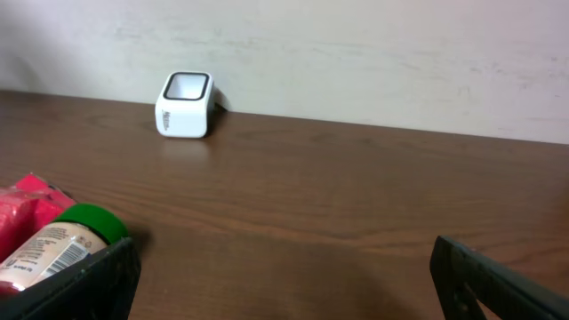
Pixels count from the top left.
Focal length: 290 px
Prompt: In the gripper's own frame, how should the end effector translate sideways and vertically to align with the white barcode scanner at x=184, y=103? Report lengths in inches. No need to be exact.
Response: You'd move 7 inches to the left and 2 inches down.

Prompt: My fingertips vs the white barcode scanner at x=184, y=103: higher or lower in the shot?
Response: In the shot, the fingertips appear lower than the white barcode scanner at x=184, y=103.

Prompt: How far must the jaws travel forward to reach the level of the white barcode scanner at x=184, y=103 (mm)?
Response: 404 millimetres or so.

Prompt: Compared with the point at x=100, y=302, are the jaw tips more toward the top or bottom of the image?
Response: The jaw tips are closer to the top edge than the point at x=100, y=302.

